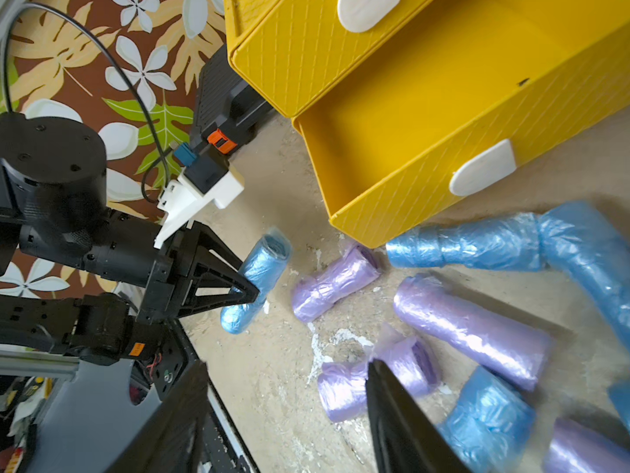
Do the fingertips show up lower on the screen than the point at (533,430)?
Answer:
No
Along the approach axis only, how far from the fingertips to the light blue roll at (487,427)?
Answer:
About 5.2 centimeters
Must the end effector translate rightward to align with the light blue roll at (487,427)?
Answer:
Yes
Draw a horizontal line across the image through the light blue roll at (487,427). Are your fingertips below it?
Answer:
No
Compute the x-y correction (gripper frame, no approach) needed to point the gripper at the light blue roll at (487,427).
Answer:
Right by 13.2 centimeters, then down by 11.9 centimeters
